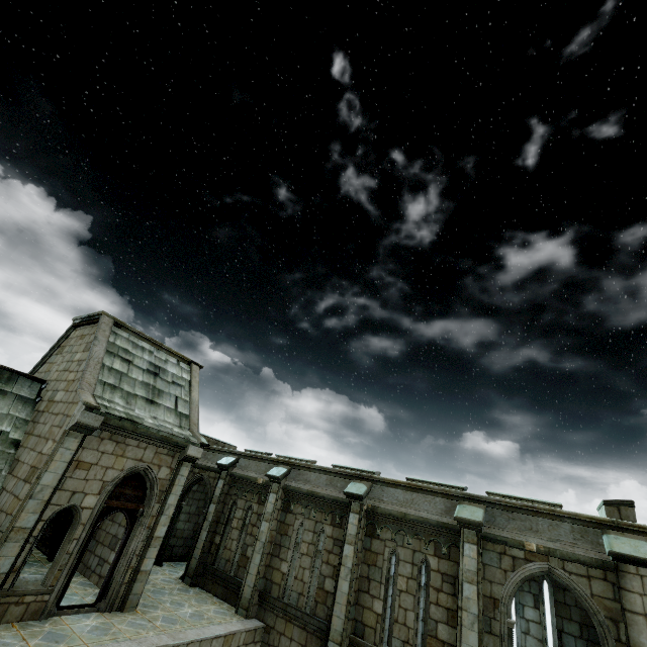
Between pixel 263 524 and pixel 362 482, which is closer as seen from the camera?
pixel 362 482

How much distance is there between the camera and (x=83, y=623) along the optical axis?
8383 millimetres

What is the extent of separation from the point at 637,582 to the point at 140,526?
1311 centimetres

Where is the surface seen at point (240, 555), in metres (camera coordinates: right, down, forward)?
(-3.34, 9.29, 12.95)

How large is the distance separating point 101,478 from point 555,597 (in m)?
14.4

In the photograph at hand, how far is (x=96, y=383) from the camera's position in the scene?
1002 centimetres

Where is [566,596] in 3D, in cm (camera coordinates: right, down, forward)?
(755, 849, 1005)

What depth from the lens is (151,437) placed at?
10492 millimetres

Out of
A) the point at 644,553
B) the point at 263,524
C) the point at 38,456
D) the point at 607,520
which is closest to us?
the point at 644,553

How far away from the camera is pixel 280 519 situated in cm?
1288

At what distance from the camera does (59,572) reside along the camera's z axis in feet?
27.7

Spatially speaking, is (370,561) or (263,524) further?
(263,524)

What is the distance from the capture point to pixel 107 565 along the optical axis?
10984 mm

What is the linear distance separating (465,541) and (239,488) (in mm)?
9587

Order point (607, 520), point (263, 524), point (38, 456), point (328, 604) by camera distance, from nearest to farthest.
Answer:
point (607, 520) < point (38, 456) < point (328, 604) < point (263, 524)

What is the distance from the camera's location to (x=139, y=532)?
10141 mm

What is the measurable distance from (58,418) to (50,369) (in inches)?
142

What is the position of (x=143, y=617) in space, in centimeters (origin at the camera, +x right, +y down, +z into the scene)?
(-530, 863, 951)

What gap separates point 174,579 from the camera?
13258mm

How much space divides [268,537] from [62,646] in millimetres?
6396

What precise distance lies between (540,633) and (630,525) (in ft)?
16.6

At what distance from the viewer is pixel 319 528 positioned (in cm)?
1192
